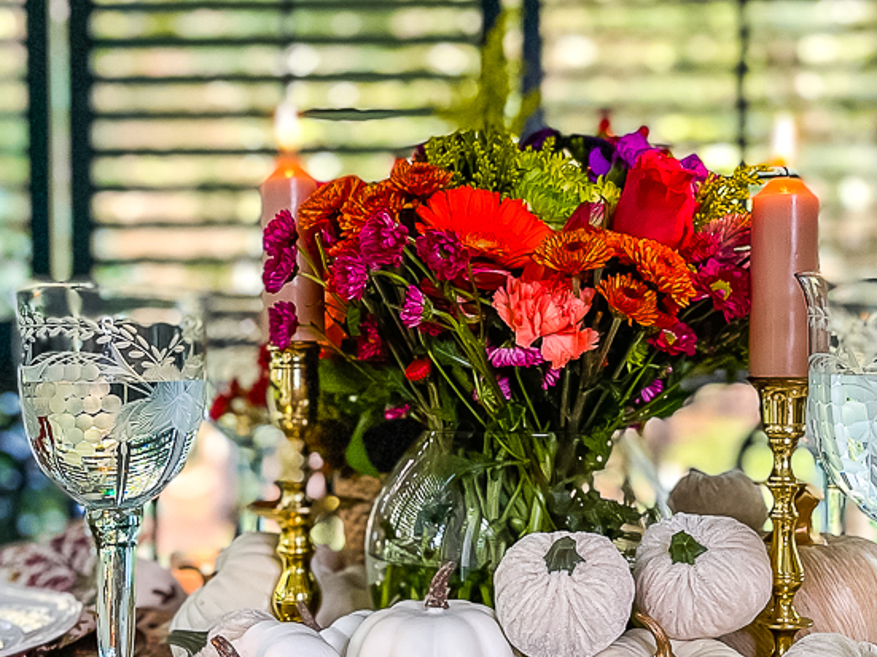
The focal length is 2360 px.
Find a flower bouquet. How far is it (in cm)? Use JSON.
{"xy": [513, 326], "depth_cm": 109.0}
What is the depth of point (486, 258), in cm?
110.0
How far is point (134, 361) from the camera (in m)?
1.18
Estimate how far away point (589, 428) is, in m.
1.20
